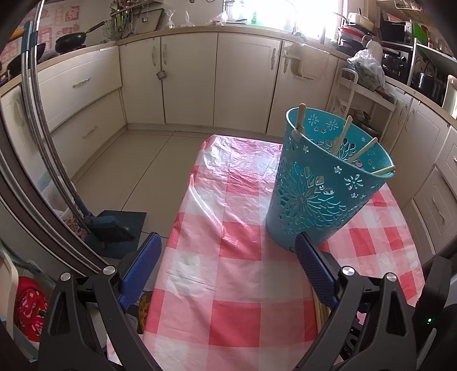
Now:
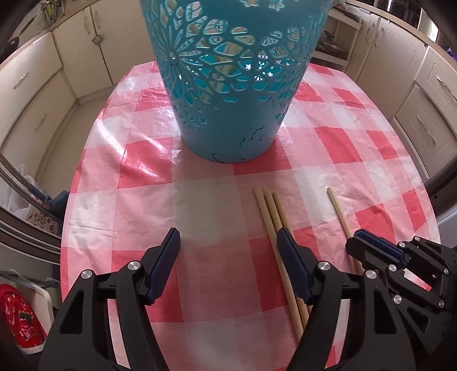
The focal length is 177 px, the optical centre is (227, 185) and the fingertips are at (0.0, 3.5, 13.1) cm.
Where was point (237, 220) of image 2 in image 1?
[298, 290]
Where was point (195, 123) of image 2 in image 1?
[291, 231]
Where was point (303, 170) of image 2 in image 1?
[338, 261]
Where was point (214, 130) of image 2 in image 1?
[300, 237]
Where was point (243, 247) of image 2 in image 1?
[300, 305]
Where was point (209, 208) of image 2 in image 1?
[284, 281]
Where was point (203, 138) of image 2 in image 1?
[290, 238]
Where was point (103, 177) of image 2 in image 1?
[204, 244]
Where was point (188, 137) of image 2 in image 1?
[276, 232]
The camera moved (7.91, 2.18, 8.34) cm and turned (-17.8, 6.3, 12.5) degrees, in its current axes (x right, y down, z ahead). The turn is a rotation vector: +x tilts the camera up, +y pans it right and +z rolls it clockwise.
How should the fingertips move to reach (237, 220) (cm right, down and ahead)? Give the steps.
Match in image 1: (298, 290)
Lens distortion: too large to triangulate
Estimated depth ≈ 13.3 cm
Right of the camera = (x − centre x) × depth / focal length = (237 − 227) × 13.3 / 177 = 0.8 cm
Down from the camera = (y − centre y) × depth / focal length = (220 − 185) × 13.3 / 177 = 2.6 cm
From the fingertips = (right, down, depth) − fingertips = (0.8, 2.6, 13.3) − (0.0, 3.5, 13.1) = (0.8, -0.9, 0.2) cm
Between the fingers? yes
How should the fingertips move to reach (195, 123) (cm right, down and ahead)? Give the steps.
Match in image 1: (291, 231)
Lens distortion: too large to triangulate
Estimated depth ≈ 12.1 cm
Right of the camera ≈ -2.3 cm
Down from the camera ≈ -4.5 cm
From the fingertips = (right, down, depth) − fingertips = (-2.3, -4.5, 12.1) − (0.0, 3.5, 13.1) = (-2.3, -8.0, -1.0) cm
Between the fingers? no
